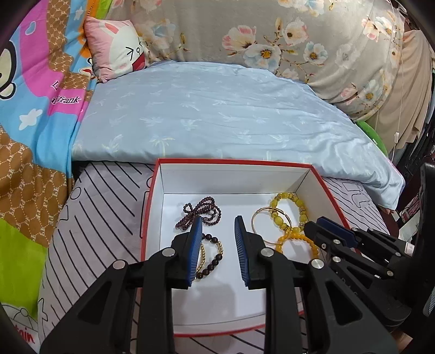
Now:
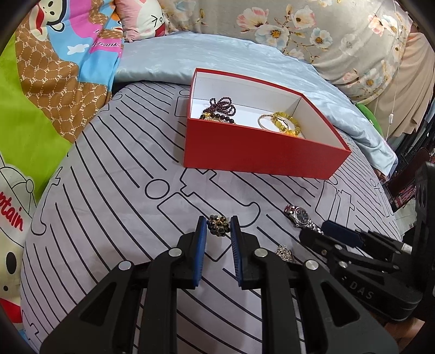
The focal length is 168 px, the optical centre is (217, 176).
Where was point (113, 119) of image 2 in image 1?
[73, 240]
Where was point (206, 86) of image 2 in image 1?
[176, 178]
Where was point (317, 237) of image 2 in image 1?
moved
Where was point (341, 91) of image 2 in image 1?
[341, 109]
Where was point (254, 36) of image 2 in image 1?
[242, 59]
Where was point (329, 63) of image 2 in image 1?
[326, 80]
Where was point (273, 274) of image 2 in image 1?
on the gripper
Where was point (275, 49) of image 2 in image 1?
[267, 72]
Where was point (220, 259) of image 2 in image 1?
out of view
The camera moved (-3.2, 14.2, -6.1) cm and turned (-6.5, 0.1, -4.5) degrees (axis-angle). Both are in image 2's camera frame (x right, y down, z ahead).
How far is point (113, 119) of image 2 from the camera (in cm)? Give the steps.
Same point in image 1: (73, 240)
Lens distortion: too large to triangulate
Estimated depth ≈ 21.4 cm
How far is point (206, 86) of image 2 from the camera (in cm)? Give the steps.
Same point in image 1: (176, 178)
Lens distortion: too large to triangulate
Estimated depth ≈ 27.6 cm
